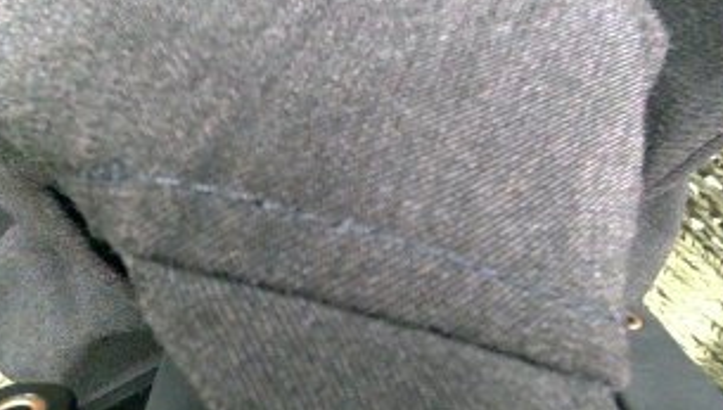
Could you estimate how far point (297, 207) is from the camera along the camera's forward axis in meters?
0.058

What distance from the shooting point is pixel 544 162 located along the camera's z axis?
0.203ft

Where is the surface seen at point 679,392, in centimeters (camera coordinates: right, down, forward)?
(4.2, 2.5, 6.8)

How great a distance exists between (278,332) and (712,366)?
20.0 centimetres

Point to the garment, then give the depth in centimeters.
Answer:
(323, 124), 6.0 centimeters

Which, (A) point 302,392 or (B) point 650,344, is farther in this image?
(B) point 650,344

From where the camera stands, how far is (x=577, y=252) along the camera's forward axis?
2.38 inches

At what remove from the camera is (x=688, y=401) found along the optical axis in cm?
6.6

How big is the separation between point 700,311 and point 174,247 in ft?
0.691

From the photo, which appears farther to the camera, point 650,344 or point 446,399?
point 650,344

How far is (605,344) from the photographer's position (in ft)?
0.197

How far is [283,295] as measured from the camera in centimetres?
5.8

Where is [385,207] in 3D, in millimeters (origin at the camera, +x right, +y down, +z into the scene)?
(3, 0, 58)

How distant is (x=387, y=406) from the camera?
56 mm

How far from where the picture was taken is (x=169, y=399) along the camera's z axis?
0.065 m

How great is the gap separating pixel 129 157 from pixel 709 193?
0.199 m
